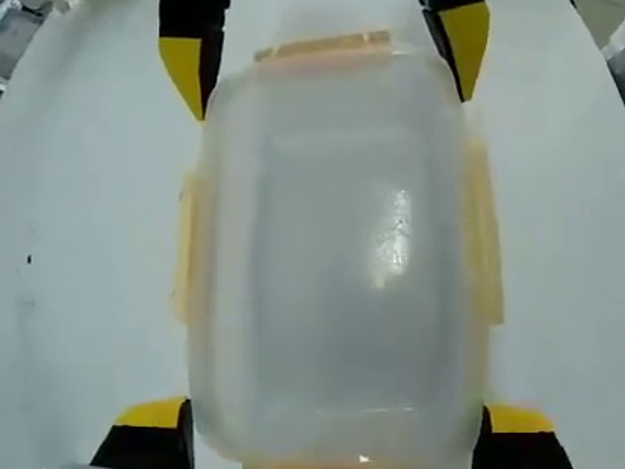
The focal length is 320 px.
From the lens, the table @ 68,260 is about 24 centimetres away.
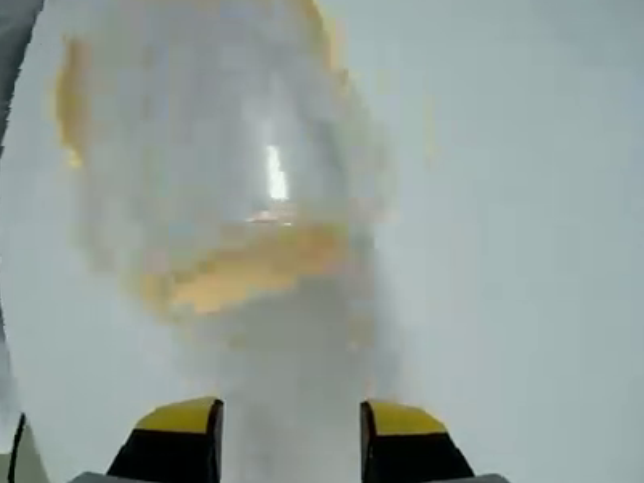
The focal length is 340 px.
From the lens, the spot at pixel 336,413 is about 15 centimetres away.
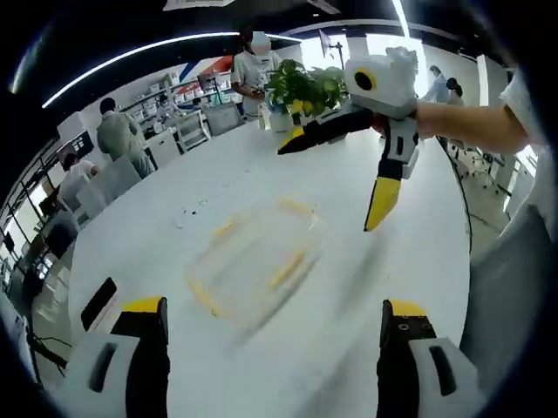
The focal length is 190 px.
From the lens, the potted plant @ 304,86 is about 54 centimetres away.
